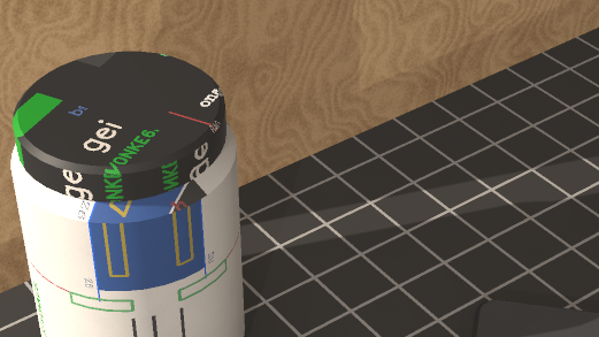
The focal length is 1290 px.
Q: Give me the depth of the jar @ <131, 226>. Tell me briefly.
A: Around 0.428 meters.
Q: Give me the depth of the spot at <7, 186>. Tell me briefly.
A: About 0.693 meters.
Q: Estimate how far from the lens the spot at <213, 71> is. Tell me briefly.
A: About 0.742 meters from the camera.
Q: Tell me the distance between the jar @ <131, 226> and the spot at <173, 177>. Tell me briefly.
A: About 0.021 meters.
Q: Which of the two, the spot at <296, 322> or the spot at <124, 140>, is further from the camera? Answer in a sentence.
A: The spot at <296, 322> is further.
Q: Distance between the spot at <213, 71> and the spot at <296, 322> please
Answer in a sentence.
A: It comes to 0.252 meters.
Q: Calculate the distance from the spot at <124, 140> to the spot at <227, 254>. Tell me briefly.
A: ~0.063 meters
